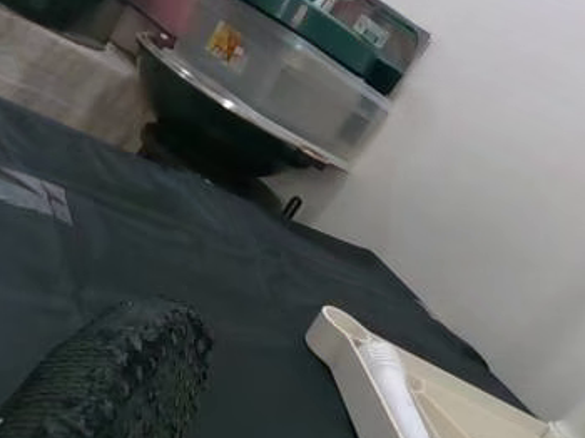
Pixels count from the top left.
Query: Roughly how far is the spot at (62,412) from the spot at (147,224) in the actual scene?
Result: 61 cm
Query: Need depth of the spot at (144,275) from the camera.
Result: 56 cm
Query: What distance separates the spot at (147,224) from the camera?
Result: 66 cm
